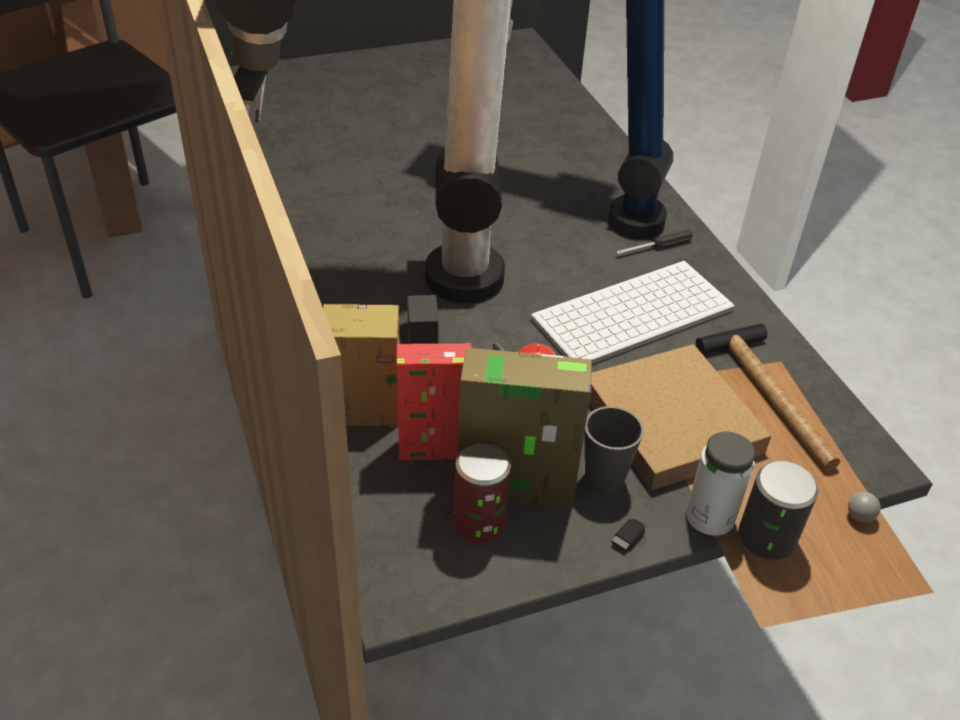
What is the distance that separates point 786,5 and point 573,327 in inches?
127.63

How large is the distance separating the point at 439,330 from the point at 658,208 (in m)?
0.48

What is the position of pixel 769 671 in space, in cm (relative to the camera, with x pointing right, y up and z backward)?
(56.2, -60.5, -197.7)

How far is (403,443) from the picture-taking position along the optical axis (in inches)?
53.11

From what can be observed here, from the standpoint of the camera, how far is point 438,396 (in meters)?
1.29

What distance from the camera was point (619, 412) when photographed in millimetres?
1320

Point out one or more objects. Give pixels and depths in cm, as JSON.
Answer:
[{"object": "box", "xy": [367, 361], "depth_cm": 133.0}, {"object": "jar", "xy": [720, 483], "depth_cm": 122.7}]

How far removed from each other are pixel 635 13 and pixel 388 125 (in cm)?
63.7

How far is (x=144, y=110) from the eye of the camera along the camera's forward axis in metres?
2.53

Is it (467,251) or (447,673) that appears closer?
(467,251)

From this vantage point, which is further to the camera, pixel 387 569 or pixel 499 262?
pixel 499 262

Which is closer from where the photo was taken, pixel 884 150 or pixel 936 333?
pixel 936 333

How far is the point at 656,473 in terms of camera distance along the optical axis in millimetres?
1326

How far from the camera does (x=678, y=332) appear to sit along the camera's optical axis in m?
1.59

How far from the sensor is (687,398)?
56.23 inches

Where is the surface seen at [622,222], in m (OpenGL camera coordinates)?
(0.244, 0.236, -1.744)

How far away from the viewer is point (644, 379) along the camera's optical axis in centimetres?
145.3

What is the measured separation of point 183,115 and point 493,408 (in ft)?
3.59
